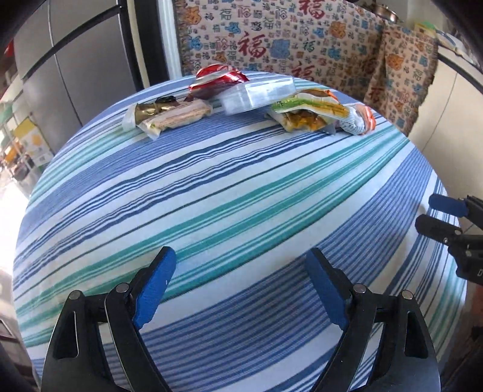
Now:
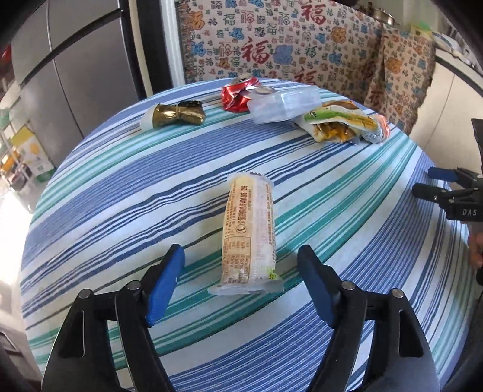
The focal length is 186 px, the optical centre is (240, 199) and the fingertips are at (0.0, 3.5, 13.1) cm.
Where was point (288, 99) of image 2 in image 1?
[253, 89]
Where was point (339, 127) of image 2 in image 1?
[308, 116]
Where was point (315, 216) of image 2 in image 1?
[263, 206]
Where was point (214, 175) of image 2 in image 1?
[175, 163]
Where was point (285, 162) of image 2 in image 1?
[246, 151]
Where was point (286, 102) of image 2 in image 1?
[251, 92]
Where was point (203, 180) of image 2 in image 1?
[164, 168]
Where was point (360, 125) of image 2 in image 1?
[329, 112]
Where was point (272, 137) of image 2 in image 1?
[239, 127]
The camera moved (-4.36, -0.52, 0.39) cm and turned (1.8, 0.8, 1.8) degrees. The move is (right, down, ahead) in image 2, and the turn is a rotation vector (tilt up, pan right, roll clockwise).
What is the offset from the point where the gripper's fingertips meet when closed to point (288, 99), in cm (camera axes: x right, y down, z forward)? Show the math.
In image 1: (253, 89)
Lens distortion: too large to triangulate
Depth by eye ≈ 18.3 cm
Right of the camera ≈ 5.5 cm
Down from the camera ≈ -11.3 cm
Offset = (right, down, depth) − fingertips = (5.5, -11.3, 18.3) − (0.0, 3.5, 13.1) = (5.5, -14.8, 5.2) cm
Would the fingertips close on that exact spot? no
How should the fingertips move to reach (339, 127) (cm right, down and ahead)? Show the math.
In image 1: (308, 116)
Lens distortion: too large to triangulate
Depth by eye ≈ 17.4 cm
Right of the camera ≈ 11.0 cm
Down from the camera ≈ -8.0 cm
Offset = (right, down, depth) − fingertips = (11.0, -8.0, 17.4) − (0.0, 3.5, 13.1) = (11.0, -11.5, 4.3) cm
Would the fingertips close on that exact spot? no
